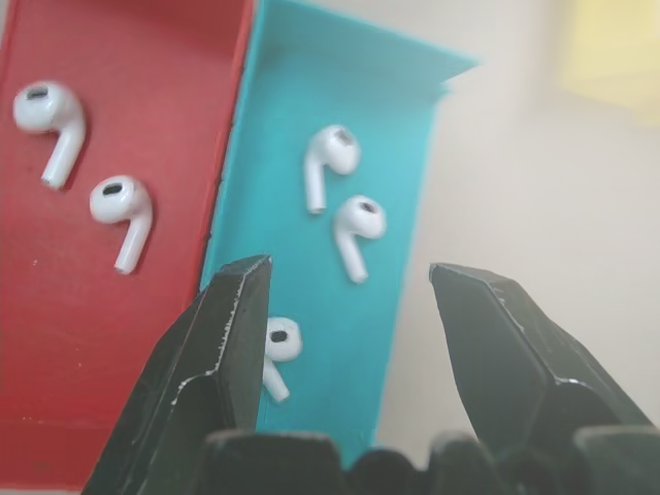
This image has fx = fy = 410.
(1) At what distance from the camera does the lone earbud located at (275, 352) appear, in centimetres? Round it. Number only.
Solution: 14
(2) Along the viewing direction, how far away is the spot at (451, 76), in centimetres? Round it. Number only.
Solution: 15
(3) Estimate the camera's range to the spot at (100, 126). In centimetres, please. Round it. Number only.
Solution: 14
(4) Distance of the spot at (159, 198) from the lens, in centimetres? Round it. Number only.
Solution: 15
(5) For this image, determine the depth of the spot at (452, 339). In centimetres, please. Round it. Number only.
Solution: 9
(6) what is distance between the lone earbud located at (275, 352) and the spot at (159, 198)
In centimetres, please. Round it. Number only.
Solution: 7
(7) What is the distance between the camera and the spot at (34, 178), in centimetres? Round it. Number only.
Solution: 14
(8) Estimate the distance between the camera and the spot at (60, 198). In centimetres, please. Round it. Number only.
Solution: 14
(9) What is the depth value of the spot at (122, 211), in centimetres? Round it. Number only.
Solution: 14
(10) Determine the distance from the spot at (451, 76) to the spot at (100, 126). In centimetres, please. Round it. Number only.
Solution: 13
